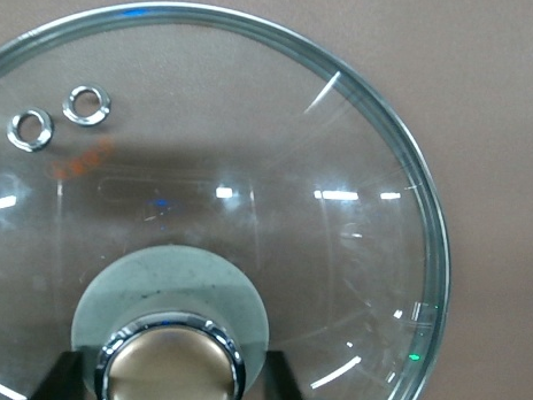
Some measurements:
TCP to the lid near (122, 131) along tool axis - 2.1 centimeters.
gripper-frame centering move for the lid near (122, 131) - 2.1 centimeters to the left, 8.9 centimeters up.
